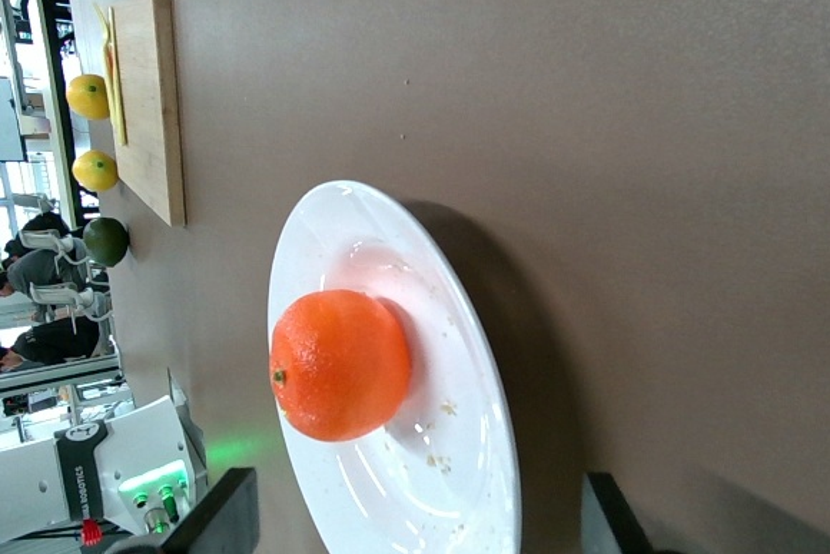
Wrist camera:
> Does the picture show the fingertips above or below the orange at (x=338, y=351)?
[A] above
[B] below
B
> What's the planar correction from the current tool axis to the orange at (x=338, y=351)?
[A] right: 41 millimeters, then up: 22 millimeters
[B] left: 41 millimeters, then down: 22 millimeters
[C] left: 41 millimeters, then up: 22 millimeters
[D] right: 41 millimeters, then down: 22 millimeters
C
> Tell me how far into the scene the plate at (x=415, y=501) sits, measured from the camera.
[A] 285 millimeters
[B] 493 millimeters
A
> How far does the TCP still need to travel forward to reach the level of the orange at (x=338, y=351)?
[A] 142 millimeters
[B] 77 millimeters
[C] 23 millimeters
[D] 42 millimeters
B
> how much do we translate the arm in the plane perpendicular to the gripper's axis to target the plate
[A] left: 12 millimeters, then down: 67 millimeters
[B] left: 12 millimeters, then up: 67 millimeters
A
